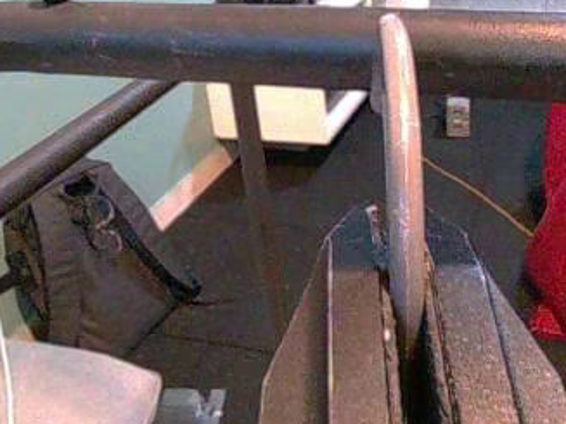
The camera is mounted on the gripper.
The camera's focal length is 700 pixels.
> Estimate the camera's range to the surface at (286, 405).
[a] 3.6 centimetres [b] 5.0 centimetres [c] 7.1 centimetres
c
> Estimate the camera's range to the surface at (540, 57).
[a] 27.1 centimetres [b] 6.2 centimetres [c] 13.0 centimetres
c
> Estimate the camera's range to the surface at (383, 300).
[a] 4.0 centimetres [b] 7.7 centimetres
b
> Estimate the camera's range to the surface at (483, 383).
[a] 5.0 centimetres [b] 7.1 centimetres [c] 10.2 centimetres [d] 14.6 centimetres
b
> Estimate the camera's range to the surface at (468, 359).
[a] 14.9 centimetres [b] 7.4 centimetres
b
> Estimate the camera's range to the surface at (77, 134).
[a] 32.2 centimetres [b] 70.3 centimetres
a
